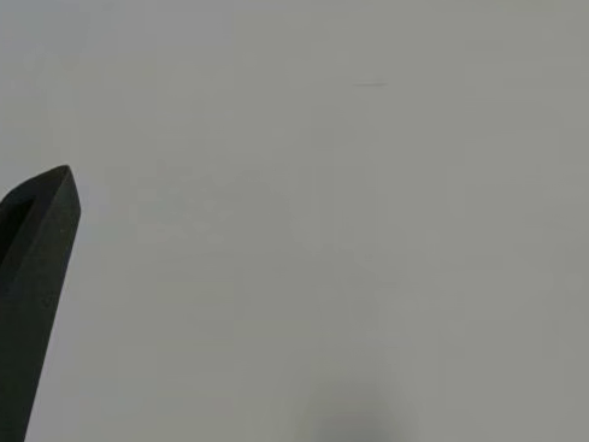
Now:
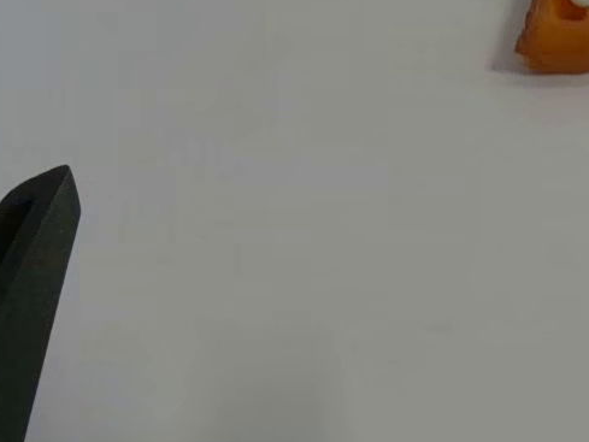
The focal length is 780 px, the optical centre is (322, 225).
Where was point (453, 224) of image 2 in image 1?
[389, 23]
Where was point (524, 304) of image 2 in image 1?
[456, 74]
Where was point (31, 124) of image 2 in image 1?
out of view
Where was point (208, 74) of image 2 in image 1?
out of view
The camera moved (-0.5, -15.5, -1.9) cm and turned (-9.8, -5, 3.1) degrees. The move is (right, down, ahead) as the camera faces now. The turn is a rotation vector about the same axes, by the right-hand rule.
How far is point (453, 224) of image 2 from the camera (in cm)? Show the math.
Same point in image 1: (389, 23)
Lens distortion: small
Corrected for the turn = (389, 23) rotated by (9.8, 5, -3.1) degrees = (449, -136)
Shift in y = -136 - 224 = -360 px
Pixels from centre = -136 - 225 = -361 px
Depth = (focal length * move down - pixels from centre * move ahead) / shift = (780 * (-15.5) - (-361) * (-1.9)) / (-360) = (-12090 - 685.9) / (-360) = -12775.9 / (-360) = 35.5 cm
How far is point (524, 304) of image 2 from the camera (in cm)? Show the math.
Same point in image 1: (456, 74)
Lens distortion: small
Corrected for the turn = (456, 74) rotated by (9.8, 5, -3.1) degrees = (523, -85)
Shift in y = -85 - 304 = -389 px
Pixels from centre = -85 - 225 = -310 px
Depth = (focal length * move down - pixels from centre * move ahead) / shift = (780 * (-15.5) - (-310) * (-1.9)) / (-389) = (-12090 - 589) / (-389) = -12679 / (-389) = 32.6 cm
